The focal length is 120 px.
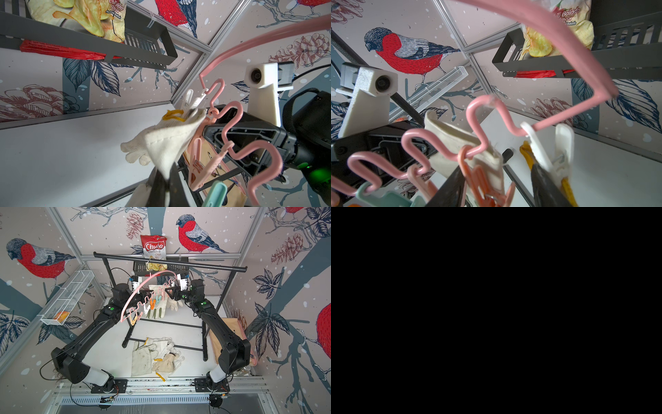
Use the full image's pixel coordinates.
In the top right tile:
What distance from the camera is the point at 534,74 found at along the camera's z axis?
28.9cm

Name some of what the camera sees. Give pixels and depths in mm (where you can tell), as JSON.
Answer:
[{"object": "pink peg", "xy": [474, 175], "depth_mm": 89}, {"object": "hanger", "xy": [591, 71]}]

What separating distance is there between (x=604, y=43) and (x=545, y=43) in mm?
105

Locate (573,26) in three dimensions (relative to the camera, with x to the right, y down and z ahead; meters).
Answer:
(0.139, -0.127, 0.209)

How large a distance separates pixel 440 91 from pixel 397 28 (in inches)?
12.56

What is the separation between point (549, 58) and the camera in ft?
0.72

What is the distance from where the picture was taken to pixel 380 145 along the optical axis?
0.456 ft

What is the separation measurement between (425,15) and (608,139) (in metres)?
0.95

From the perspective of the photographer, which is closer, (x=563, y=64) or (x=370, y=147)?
(x=370, y=147)

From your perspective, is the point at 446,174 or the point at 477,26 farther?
the point at 477,26

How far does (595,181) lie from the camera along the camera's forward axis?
0.35 metres

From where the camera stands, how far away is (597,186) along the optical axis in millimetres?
335

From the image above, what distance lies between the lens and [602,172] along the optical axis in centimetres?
35.3

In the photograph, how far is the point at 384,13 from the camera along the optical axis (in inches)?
19.67

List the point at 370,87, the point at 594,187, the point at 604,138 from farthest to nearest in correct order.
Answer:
the point at 604,138 > the point at 594,187 > the point at 370,87

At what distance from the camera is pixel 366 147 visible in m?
0.14

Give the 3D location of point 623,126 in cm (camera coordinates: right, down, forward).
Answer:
(41.8, 7.6, 38.1)

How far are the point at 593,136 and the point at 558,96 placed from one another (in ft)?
0.62
